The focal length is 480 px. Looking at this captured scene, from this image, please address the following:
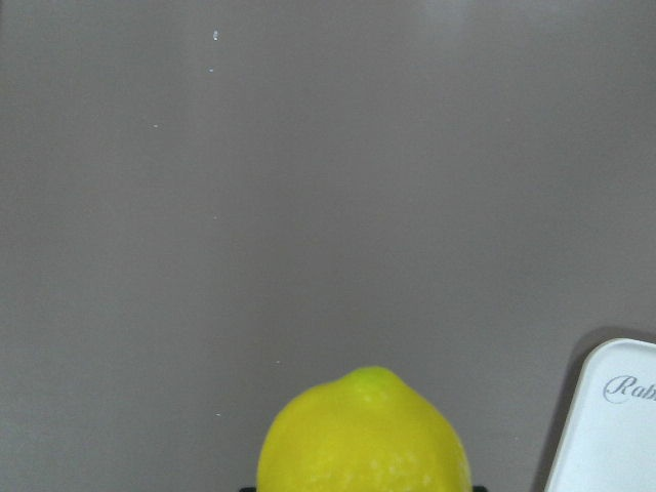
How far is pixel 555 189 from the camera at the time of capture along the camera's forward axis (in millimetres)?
409

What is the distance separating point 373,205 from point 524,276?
14.7 centimetres

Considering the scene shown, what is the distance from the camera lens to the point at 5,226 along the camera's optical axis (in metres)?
0.420

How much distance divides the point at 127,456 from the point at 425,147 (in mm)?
393

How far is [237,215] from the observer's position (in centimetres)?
41.5

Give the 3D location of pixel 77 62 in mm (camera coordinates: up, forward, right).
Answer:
(157, 400, -211)

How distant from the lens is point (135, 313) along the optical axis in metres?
0.428

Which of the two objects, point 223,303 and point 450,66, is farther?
point 223,303

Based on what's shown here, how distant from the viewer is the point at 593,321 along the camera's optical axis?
0.423 m

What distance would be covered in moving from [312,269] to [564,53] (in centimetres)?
27.7

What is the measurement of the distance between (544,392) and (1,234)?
50.7 centimetres

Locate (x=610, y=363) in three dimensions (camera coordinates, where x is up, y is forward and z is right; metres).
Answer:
(-0.103, 0.426, 0.253)

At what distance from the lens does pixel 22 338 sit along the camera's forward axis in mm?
434

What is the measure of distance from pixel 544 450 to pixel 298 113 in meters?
0.378

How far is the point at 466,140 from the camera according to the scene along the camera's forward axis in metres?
0.404

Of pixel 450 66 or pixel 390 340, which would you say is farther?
pixel 390 340

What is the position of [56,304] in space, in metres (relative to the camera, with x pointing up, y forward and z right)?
(-0.051, 0.429, -0.245)

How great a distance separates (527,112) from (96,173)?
37.1cm

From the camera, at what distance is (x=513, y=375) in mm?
431

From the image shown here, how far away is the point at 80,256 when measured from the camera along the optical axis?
42.2 centimetres
